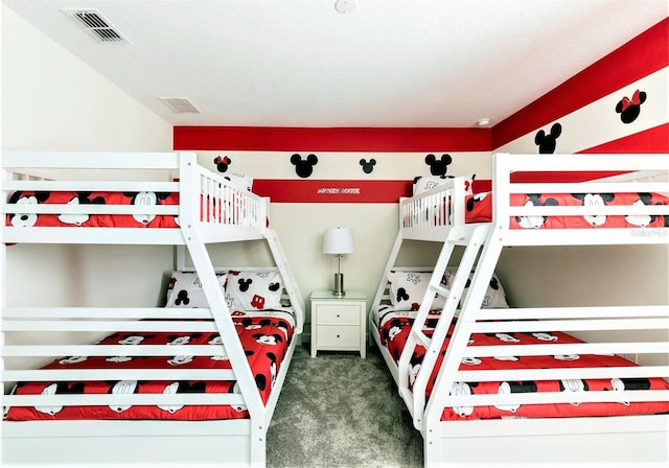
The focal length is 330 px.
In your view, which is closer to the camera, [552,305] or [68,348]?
[68,348]

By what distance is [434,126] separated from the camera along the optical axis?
3.34 meters

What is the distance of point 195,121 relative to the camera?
10.5 ft

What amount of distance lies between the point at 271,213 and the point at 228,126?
985 millimetres

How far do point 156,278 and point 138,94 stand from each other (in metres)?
1.57

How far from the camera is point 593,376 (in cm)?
154

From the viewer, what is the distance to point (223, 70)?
2.21 m

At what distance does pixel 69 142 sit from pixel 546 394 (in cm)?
299

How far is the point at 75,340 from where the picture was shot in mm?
2133

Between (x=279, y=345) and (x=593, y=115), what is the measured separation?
2592 mm

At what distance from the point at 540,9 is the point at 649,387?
1.91 metres

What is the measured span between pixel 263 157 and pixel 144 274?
5.10 ft

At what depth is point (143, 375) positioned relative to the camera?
151cm

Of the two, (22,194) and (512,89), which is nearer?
(22,194)

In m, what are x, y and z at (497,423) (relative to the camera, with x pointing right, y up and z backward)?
(0.76, -0.89, -1.53)

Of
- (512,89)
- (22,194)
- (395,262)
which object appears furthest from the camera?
(395,262)

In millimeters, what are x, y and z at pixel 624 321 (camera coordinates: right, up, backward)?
(1324, -398, -1489)

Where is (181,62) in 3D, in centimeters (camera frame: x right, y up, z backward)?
(-99, 111, -211)

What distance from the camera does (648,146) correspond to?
183cm

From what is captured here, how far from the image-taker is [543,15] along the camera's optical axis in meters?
1.67

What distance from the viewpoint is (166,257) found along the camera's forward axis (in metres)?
3.18

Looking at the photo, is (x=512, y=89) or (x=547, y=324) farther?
(x=512, y=89)

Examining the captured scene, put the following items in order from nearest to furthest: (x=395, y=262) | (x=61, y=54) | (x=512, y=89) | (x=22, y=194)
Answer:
(x=22, y=194) → (x=61, y=54) → (x=512, y=89) → (x=395, y=262)
